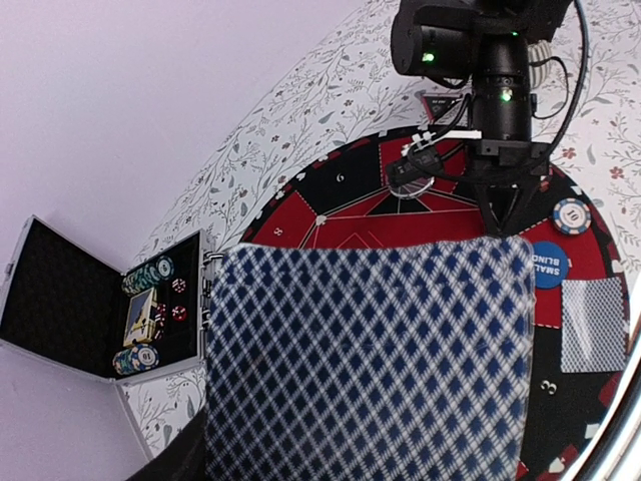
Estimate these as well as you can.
Q1. Which is more close to camera, the spot at pixel (539, 44) or the card located at (371, 361)?
[A] the spot at pixel (539, 44)
[B] the card located at (371, 361)
A1. [B] the card located at (371, 361)

Q2. Tell me the distance from the viewpoint to the spot at pixel (102, 447).
[A] 0.225 meters
[B] 0.378 meters
[C] 0.133 meters
[D] 0.079 meters
A2. [B] 0.378 meters

Q3. From the camera, how far is the spot at pixel (404, 120)?
[A] 0.454 meters
[B] 0.213 meters
A3. [A] 0.454 meters

Q4. Give an estimate of the distance between the spot at pixel (175, 297) and the card located at (371, 361).
[A] 0.240 meters
[B] 0.486 meters
A4. [B] 0.486 meters

Q5. Tell which is farther away: the spot at pixel (175, 297) or the spot at pixel (495, 53).
[A] the spot at pixel (495, 53)
[B] the spot at pixel (175, 297)
A5. [B] the spot at pixel (175, 297)

